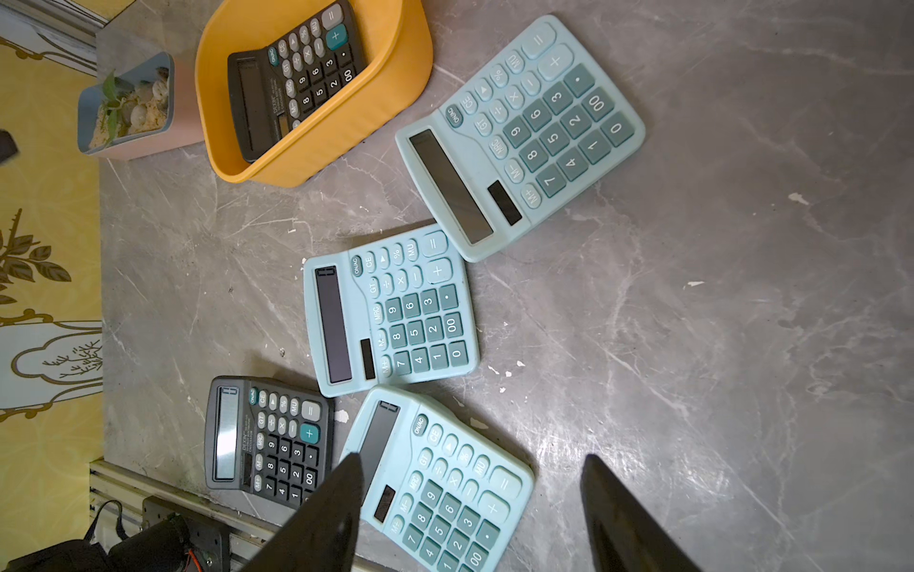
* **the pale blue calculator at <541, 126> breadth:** 15.3 cm.
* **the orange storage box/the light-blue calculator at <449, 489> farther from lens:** The orange storage box.
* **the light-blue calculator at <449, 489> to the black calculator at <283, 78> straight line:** 40.6 cm.
